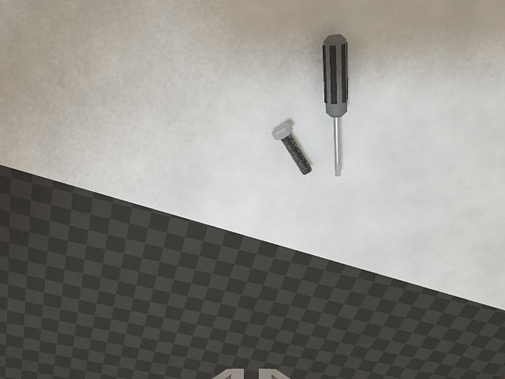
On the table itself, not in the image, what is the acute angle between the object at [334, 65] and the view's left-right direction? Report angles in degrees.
83°
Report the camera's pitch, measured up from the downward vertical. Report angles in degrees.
27°
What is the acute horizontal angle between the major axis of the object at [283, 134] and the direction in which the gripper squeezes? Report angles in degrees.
58°
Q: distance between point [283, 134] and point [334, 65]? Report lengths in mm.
53 millimetres
